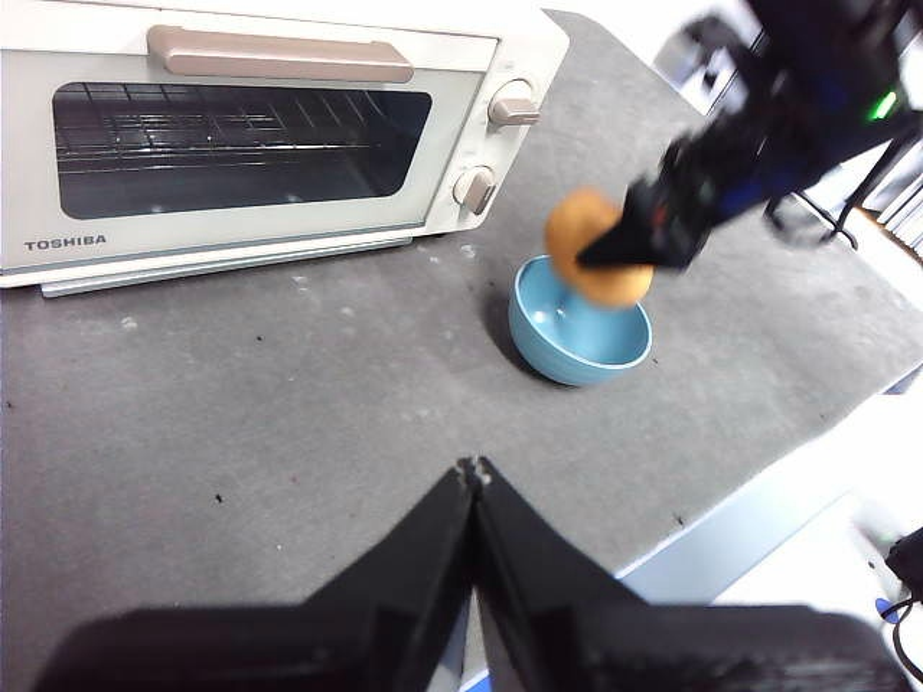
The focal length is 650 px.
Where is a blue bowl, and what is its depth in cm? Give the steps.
Position in the image: (555, 346)
Edges: (511, 297), (637, 364)
Size in pixels = sqrt((637 - 511)^2 + (364 - 297)^2) = 143 px
Real size: about 11.1 cm
Distance = focal length * real size / size in pixels = 650 * 11.1 / 143 = 50.5 cm
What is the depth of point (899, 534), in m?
0.572
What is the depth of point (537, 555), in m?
0.090
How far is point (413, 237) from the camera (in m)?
0.546
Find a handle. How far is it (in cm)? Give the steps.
Position in the image: (204, 54)
Edges: (149, 48), (411, 68)
Size in pixels = sqrt((411 - 149)^2 + (68 - 48)^2) = 263 px
Real size: about 13.3 cm
Distance = focal length * real size / size in pixels = 650 * 13.3 / 263 = 32.9 cm
